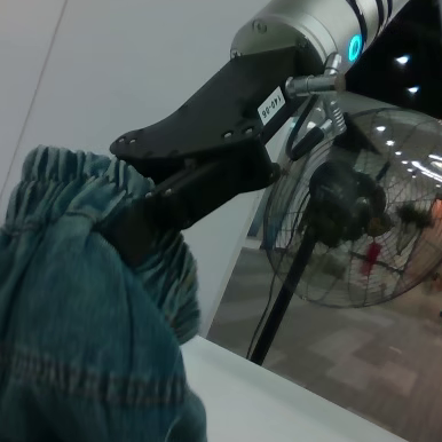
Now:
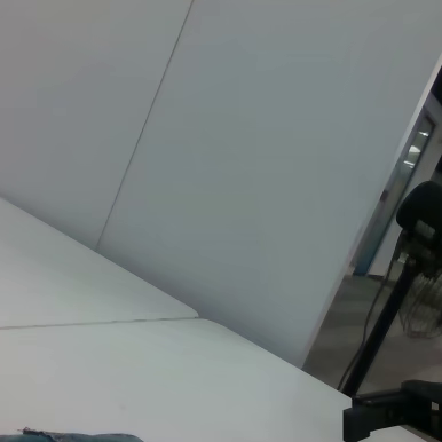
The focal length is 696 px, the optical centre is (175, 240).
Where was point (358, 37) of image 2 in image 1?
[246, 3]
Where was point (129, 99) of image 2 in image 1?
[17, 71]
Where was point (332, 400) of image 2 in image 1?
[235, 367]
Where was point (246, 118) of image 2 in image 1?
[139, 88]
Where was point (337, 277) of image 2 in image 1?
[236, 246]
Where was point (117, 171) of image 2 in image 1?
[7, 147]
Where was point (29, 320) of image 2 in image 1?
out of view
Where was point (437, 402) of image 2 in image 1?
moved
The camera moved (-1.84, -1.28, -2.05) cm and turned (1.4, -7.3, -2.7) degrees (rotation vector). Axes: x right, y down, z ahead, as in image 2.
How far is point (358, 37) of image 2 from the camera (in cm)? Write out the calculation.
Match in image 1: (246, 3)
Lens distortion: small
Corrected for the turn = (246, 3) rotated by (-1.4, 7.3, 2.7) degrees = (347, 23)
Disparity in y = 23 - 37 = -14 px
Pixels from centre = 23 - 240 = -217 px
Depth = (focal length × move down - pixels from centre × move ahead) / disparity = (696 × (-1.28) - (-217) × (-2.05)) / (-14) = (-890.88 - 444.85) / (-14) = -1335.73 / (-14) = 95.4 cm
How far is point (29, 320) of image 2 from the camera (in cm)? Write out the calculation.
Match in image 1: out of view, so can't triangulate
Depth by eye ≈ 70.3 cm
